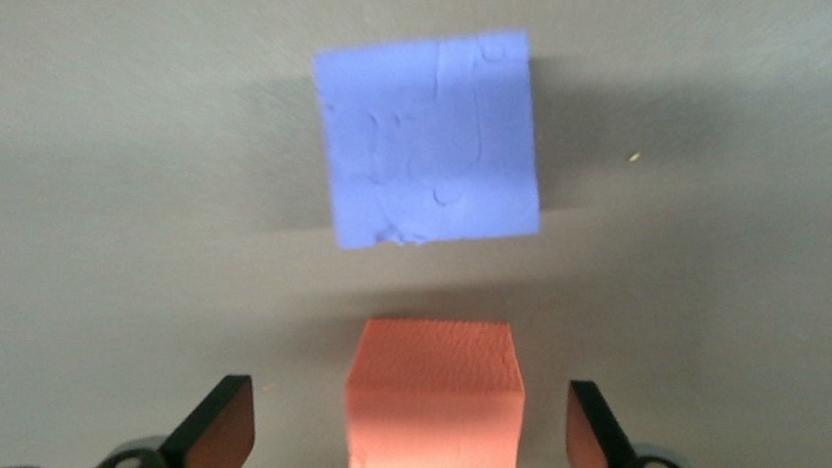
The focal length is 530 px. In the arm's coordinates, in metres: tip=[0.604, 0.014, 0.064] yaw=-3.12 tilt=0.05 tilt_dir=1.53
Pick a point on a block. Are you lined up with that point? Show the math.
Block: at (435, 395)
Where the gripper would land: (412, 398)
Gap right in the image ≈ 0.008 m
Gap up in the image ≈ 0.001 m
Image right, in the arm's axes = (cos(yaw), sin(yaw)) = (cos(-3.12), sin(-3.12)) = (-1.000, -0.022)
Image up, in the arm's axes = (-sin(yaw), cos(yaw)) = (0.022, -1.000)
Move = gap right * image right + gap up * image up = 0.008 * (-1.000, -0.022) + 0.001 * (0.022, -1.000) = (-0.008, -0.001) m
New position = tip + move = (0.604, 0.014) + (-0.008, -0.001) = (0.596, 0.013) m
Distance to move = sqrt((-0.008)^2 + (-0.001)^2) = 0.008 m
Lined up (within 0.02 m)? 0.008 < 0.02, so yes
